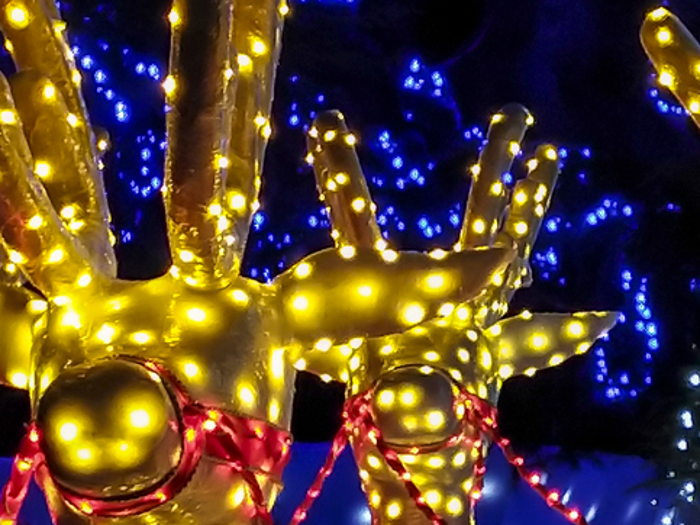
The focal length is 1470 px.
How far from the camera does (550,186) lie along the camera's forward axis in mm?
2591

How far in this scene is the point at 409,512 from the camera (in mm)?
2233

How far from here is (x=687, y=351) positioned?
250 inches

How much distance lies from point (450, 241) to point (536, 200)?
3721 millimetres

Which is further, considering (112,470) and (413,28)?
(413,28)

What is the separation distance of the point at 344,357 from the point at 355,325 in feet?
2.69

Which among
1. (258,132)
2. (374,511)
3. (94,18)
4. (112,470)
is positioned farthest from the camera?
(94,18)

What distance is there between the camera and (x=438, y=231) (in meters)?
6.48

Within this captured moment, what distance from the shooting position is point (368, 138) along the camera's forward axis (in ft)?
21.0

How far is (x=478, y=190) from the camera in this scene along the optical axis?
2570 millimetres

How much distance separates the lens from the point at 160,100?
6.21m

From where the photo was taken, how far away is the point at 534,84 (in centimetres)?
667

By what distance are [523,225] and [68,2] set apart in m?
3.88

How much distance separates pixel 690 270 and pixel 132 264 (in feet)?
7.79

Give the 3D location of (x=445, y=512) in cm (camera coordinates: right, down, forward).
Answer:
(15, 38, 225)

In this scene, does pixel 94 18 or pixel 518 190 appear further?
pixel 94 18

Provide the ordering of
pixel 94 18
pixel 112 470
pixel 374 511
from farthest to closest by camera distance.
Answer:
1. pixel 94 18
2. pixel 374 511
3. pixel 112 470

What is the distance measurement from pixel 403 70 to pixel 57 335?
16.8ft

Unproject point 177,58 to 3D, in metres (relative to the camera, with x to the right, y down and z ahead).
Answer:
(-0.16, -0.19, 1.40)

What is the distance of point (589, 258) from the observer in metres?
6.46

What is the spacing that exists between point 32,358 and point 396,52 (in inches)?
202

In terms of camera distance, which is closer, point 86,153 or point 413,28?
point 86,153

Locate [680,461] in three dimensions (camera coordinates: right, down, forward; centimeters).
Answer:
(98, 60, 432)
